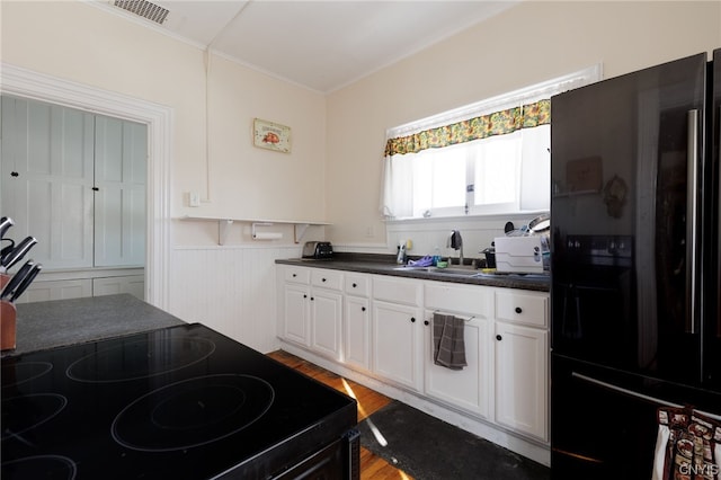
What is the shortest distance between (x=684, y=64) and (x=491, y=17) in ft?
5.17

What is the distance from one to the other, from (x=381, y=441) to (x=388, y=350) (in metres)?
0.56

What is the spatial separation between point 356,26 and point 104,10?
1.73 meters

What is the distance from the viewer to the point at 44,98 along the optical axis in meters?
2.04

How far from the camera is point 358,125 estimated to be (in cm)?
323

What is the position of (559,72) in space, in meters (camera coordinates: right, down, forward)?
(1.23, -1.03, 2.01)

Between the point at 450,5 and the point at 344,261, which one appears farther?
the point at 344,261

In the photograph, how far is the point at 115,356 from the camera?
0.79m

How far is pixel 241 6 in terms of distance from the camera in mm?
2250

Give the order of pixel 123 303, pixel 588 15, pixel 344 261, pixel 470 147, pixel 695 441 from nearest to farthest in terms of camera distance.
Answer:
pixel 695 441 < pixel 123 303 < pixel 588 15 < pixel 470 147 < pixel 344 261

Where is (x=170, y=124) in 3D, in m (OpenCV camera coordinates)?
(-1.47, -0.90, 2.53)

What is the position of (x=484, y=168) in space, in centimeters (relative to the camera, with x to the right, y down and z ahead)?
(91, -52, 238)

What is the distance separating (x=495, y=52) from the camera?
2295 mm

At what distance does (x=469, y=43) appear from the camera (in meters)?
2.42

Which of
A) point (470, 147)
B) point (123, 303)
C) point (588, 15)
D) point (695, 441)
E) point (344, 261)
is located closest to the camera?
point (695, 441)

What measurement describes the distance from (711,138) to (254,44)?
114 inches

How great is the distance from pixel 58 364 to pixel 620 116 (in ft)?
6.08

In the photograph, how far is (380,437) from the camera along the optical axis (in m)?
1.84

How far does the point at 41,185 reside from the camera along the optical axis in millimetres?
2959

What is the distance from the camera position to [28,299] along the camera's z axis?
2947 millimetres

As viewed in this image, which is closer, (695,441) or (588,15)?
(695,441)

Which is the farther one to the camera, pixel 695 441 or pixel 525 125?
pixel 525 125

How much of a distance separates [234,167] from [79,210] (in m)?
1.67
